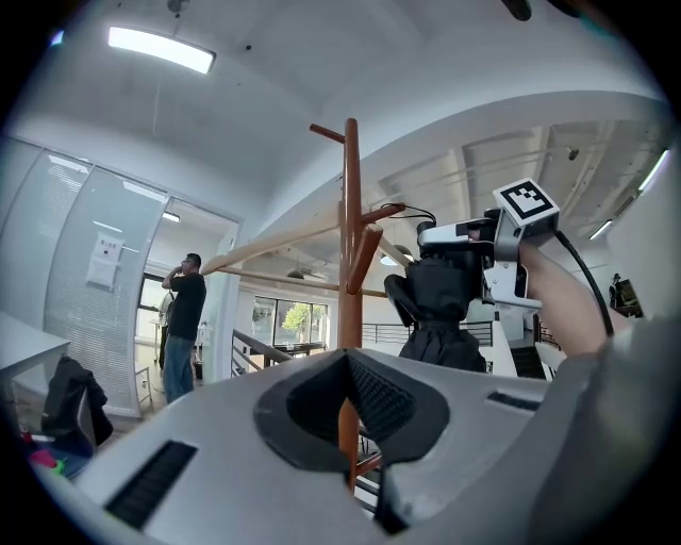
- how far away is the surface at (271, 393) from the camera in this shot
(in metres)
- Somewhere near 0.056 meters.
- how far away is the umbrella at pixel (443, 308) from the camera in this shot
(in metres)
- Somewhere near 0.191 meters.
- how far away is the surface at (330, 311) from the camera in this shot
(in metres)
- Somewhere near 6.712 meters.
